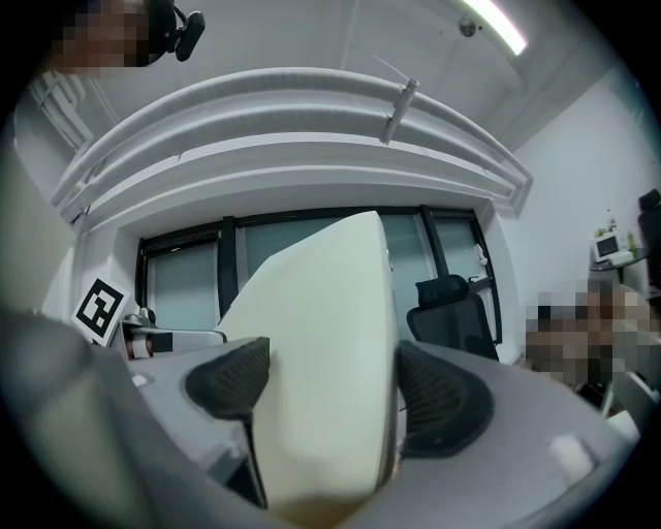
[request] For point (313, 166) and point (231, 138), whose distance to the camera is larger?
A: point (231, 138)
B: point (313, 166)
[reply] B
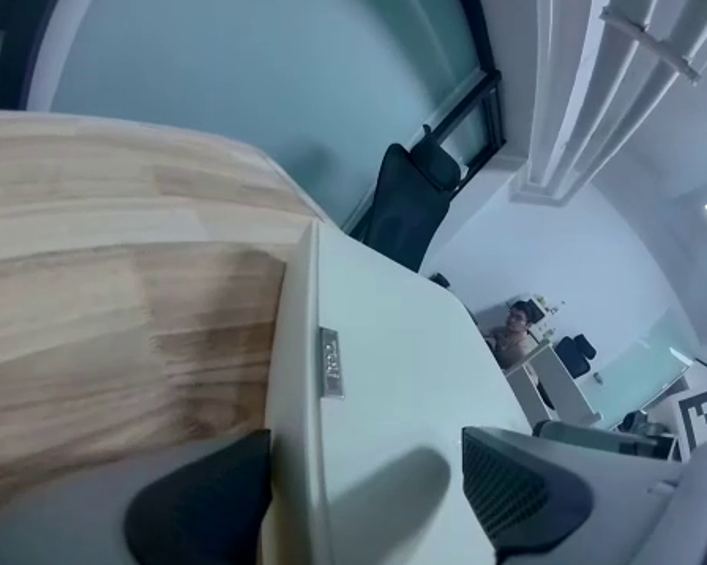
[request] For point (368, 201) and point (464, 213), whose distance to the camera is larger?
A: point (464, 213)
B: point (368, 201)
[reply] A
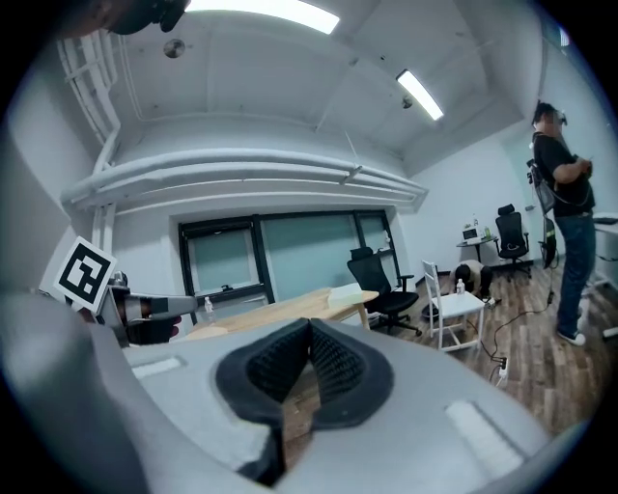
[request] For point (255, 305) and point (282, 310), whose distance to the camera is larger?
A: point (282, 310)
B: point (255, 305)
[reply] B
